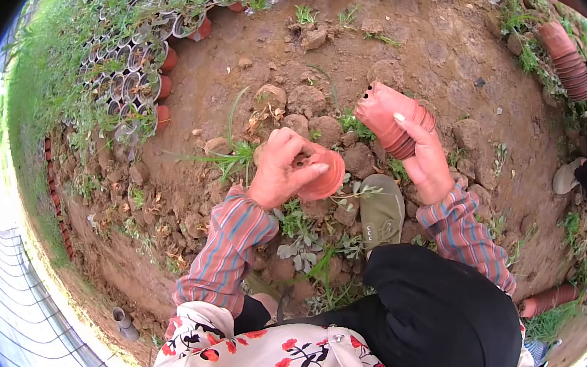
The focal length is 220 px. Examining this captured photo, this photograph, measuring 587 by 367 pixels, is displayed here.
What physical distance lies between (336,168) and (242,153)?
198 mm

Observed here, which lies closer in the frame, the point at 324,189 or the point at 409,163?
the point at 409,163

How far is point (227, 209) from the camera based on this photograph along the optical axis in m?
0.286

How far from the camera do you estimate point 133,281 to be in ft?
2.970

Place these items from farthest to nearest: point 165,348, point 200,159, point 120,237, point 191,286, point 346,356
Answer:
1. point 120,237
2. point 200,159
3. point 191,286
4. point 165,348
5. point 346,356

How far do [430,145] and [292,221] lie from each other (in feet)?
1.095

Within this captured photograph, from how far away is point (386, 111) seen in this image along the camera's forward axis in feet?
0.940

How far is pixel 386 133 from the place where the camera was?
0.311 m

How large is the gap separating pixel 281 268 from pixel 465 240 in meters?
0.460

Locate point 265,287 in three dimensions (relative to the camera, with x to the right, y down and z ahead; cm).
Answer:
(-7.6, 27.2, 53.4)

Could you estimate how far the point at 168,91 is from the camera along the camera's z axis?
522 millimetres

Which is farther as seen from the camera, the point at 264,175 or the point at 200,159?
the point at 200,159

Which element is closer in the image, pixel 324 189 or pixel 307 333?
pixel 307 333

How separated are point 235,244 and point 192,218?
329 mm

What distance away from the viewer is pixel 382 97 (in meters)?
0.289

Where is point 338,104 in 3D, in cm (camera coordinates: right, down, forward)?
(9.5, -17.3, 45.5)

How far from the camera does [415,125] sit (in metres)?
0.262

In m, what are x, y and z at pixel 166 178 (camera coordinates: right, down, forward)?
(-0.398, -0.024, 0.620)

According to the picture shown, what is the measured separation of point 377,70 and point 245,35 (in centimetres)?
32.3

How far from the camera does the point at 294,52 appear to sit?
442 mm

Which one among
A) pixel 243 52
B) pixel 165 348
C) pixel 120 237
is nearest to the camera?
pixel 165 348

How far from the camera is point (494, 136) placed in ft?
1.243

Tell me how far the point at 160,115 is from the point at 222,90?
0.605ft
